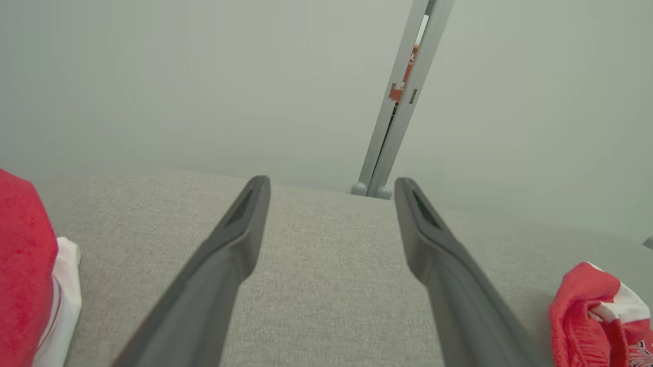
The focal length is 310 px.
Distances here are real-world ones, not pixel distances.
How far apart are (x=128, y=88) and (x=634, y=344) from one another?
876mm

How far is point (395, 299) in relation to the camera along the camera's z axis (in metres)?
0.308

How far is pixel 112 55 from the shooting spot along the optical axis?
0.611 metres

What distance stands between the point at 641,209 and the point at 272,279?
120.0 centimetres

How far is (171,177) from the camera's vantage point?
42.3cm

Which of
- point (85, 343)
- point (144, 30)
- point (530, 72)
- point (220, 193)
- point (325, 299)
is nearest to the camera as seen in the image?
point (85, 343)

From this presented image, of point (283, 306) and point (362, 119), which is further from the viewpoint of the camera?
point (362, 119)

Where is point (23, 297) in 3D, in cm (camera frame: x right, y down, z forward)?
(-17.0, 6.4, 16.6)

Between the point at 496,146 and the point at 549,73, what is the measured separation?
199 millimetres

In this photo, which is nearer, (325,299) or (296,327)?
(296,327)

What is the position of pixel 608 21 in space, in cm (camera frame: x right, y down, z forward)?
(62.5, -35.8, 65.2)

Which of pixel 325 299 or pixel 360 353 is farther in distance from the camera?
pixel 325 299

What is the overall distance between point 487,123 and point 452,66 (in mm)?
176

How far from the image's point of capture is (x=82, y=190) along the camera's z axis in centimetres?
36.4

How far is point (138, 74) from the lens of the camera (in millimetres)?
633

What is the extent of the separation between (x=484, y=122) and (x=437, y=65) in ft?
0.637

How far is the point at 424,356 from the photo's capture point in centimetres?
26.4

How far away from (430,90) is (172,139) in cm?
60.4

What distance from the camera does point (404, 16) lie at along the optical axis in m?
0.618

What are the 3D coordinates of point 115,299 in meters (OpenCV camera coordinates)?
(-0.172, 0.094, 0.249)

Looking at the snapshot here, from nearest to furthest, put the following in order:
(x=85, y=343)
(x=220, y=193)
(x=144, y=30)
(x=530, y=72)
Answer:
1. (x=85, y=343)
2. (x=220, y=193)
3. (x=144, y=30)
4. (x=530, y=72)

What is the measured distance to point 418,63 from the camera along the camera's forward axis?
26.31 inches

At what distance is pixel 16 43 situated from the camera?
1.909 ft
